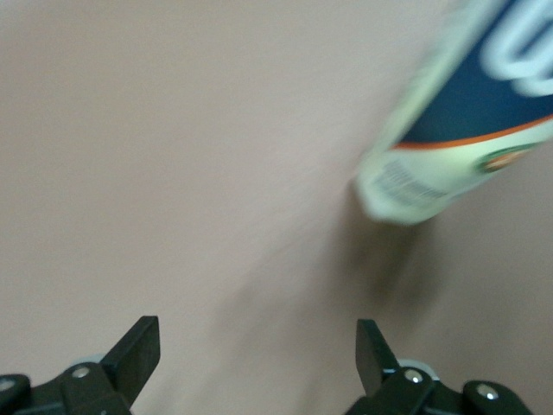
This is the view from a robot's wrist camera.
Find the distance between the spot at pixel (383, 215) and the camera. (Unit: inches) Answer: The depth is 10.1 in.
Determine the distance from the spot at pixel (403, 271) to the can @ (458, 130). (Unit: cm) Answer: Just about 13.0 cm.
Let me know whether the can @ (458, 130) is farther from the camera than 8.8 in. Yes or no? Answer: No.
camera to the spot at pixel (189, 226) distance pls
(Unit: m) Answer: It's roughly 0.260 m from the lens.
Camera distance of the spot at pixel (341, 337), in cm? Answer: Around 24.0 cm.
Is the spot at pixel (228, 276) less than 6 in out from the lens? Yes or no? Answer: No.
